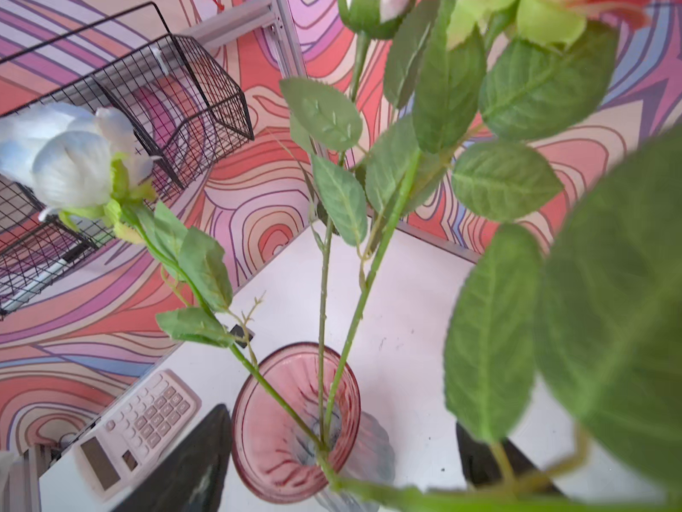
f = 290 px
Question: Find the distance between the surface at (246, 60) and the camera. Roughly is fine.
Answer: About 51 centimetres.

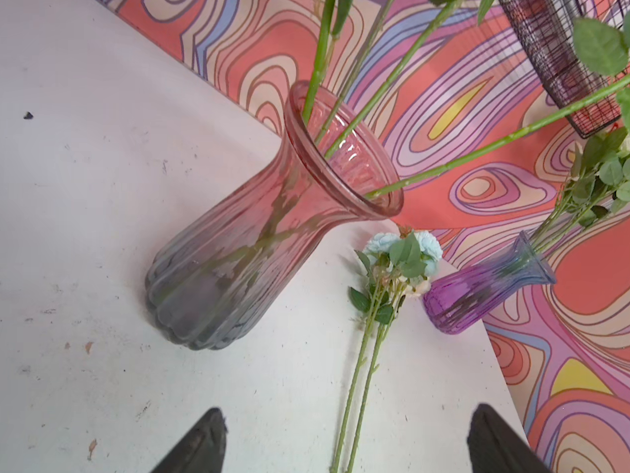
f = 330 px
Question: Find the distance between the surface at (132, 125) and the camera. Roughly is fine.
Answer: About 40 centimetres.

